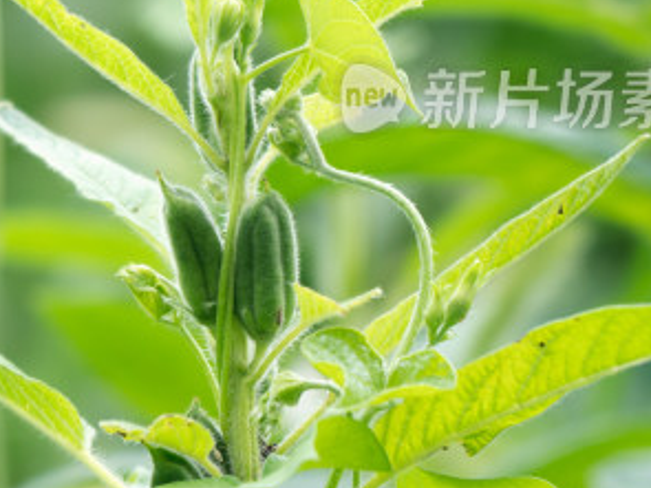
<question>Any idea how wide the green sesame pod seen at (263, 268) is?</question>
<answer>1.0cm.</answer>
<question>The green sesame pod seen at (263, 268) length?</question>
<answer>2.4cm.</answer>
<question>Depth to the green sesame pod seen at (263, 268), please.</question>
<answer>41.5cm.</answer>
